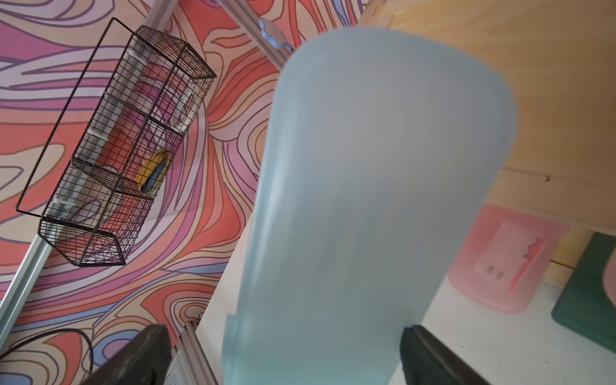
**Which of the surface at column 31, row 122 or the surface at column 286, row 198 is the shorter distance from the camera?
[1] the surface at column 286, row 198
[2] the surface at column 31, row 122**
[1] the surface at column 286, row 198

**what is distance between the surface at column 531, row 276 and the surface at column 55, row 325
[1] 136.7 cm
[2] 79.7 cm**
[2] 79.7 cm

**What's the distance to the surface at column 553, row 120 from the camera position?
[1] 15.4 cm
[2] 6.1 cm
[3] 9.7 cm**
[1] 15.4 cm

